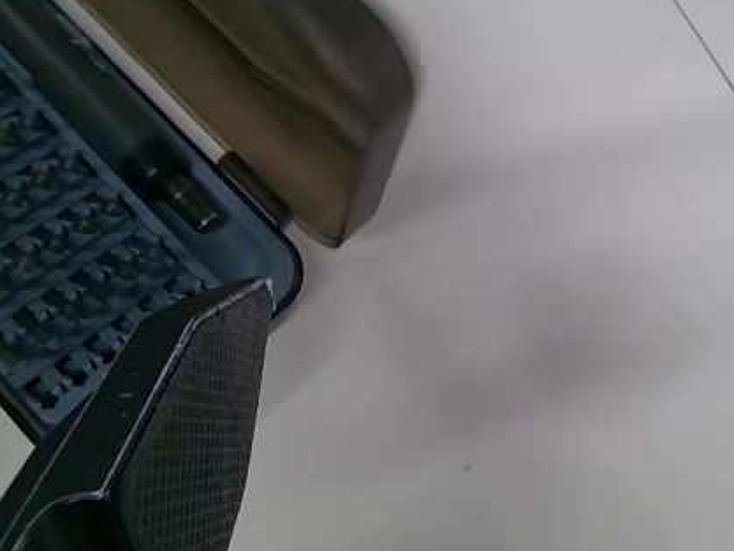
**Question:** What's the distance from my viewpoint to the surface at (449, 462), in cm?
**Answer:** 19.1 centimeters.

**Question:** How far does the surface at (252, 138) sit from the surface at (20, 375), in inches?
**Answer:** 3.5 inches.

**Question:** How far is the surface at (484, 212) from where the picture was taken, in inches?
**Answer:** 9.2 inches.

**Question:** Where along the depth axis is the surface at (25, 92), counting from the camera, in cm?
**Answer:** 21.1 centimeters.

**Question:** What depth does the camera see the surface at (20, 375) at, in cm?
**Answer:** 17.9 centimeters.

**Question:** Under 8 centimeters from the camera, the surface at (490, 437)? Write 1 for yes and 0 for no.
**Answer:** 0

